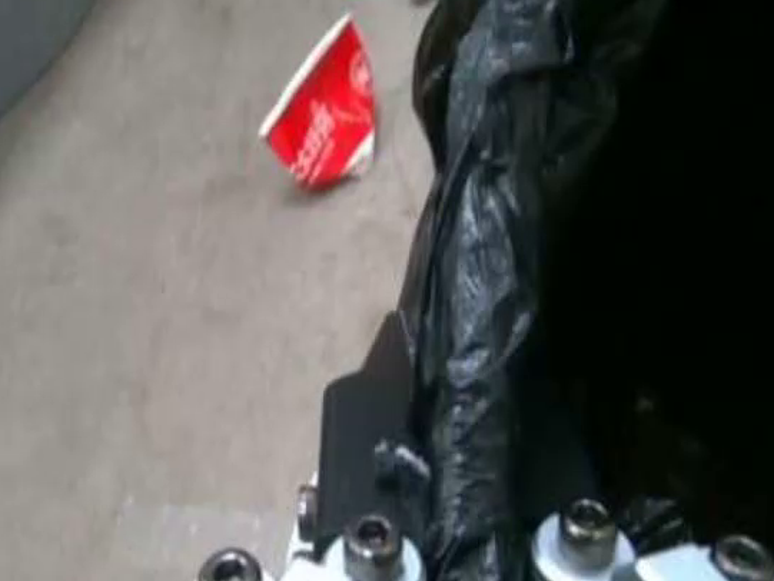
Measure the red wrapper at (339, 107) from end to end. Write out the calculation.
Real span ≈ 13.5 cm
Edges: (292, 173), (369, 67)
Apparent span = sqrt((369 - 292)^2 + (173 - 67)^2) = 131 px
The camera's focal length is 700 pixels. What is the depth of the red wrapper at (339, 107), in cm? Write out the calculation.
Distance from the camera = focal length * real span / apparent span = 700 * 13.5 / 131 = 72.1 cm
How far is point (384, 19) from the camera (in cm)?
86.8
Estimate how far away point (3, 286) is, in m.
0.700
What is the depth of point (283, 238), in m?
0.669
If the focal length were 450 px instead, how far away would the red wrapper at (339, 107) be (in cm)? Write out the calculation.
Distance from the camera = focal length * real span / apparent span = 450 * 13.5 / 131 = 46.4 cm
